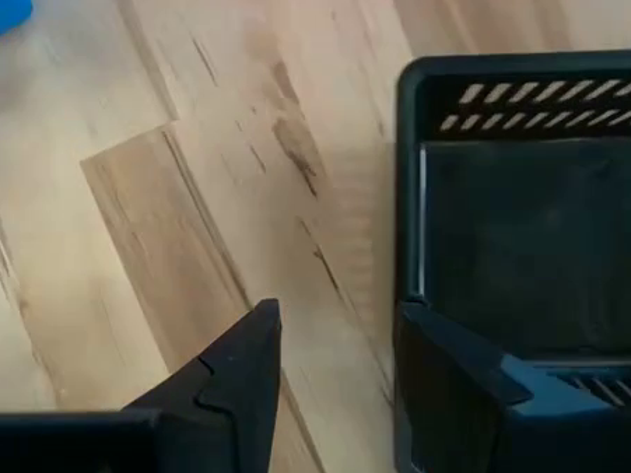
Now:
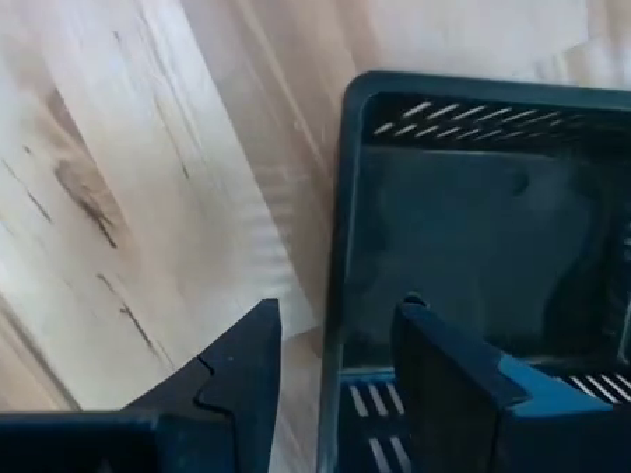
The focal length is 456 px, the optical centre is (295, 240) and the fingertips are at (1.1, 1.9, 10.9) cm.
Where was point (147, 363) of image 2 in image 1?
[332, 304]
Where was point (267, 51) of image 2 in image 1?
[461, 26]
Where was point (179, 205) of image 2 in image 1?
[373, 158]
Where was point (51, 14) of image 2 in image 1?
[284, 1]
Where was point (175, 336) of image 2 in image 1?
[359, 283]
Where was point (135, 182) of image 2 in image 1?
[336, 137]
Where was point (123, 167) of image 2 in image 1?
[328, 124]
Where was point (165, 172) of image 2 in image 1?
[363, 129]
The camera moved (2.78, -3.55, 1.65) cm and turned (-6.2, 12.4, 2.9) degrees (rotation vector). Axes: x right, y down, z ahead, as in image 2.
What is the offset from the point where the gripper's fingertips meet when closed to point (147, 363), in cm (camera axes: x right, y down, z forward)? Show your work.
Match in image 1: (332, 304)
Lens distortion: small
Without the rotation = (332, 304) rotated by (6.2, -12.4, -2.9) degrees = (235, 255)
Parallax in y = 255 - 363 = -108 px
Pixels from centre = 255 - 240 = 15 px
Depth = (focal length × move down - pixels from centre × move ahead) / parallax = (456 × (-3.55) - 15 × 1.65) / (-108) = (-1618.8 - 24.75) / (-108) = -1643.55 / (-108) = 15.2 cm
Right of the camera = (x - centre x) × depth / focal length = (147 - 295) × 15.2 / 456 = -4.9 cm
Down from the camera = (y - centre y) × depth / focal length = (363 - 240) × 15.2 / 456 = 4.1 cm
Offset = (right, down, depth) - fingertips = (-4.9, 4.1, 15.2) - (1.1, 1.9, 10.9) = (-6.0, 2.2, 4.3) cm
Between the fingers? no
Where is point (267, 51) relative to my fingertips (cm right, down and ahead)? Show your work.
Match in image 1: (461, 26)
Lens distortion: small
Without the rotation = (461, 26) rotated by (6.2, -12.4, -2.9) degrees = (350, -30)
Parallax in x = 350 - 267 = 83 px
Pixels from centre = 350 - 295 = 55 px
Depth = (focal length × move right - pixels from centre × move ahead) / parallax = (456 × 2.78 - 55 × 1.65) / 83 = (1267.68 - 90.75) / 83 = 1176.93 / 83 = 14.2 cm
Right of the camera = (x - centre x) × depth / focal length = (267 - 295) × 14.2 / 456 = -0.9 cm
Down from the camera = (y - centre y) × depth / focal length = (51 - 240) × 14.2 / 456 = -5.9 cm
Offset = (right, down, depth) - fingertips = (-0.9, -5.9, 14.2) - (1.1, 1.9, 10.9) = (-2.0, -7.8, 3.3) cm
Between the fingers? no
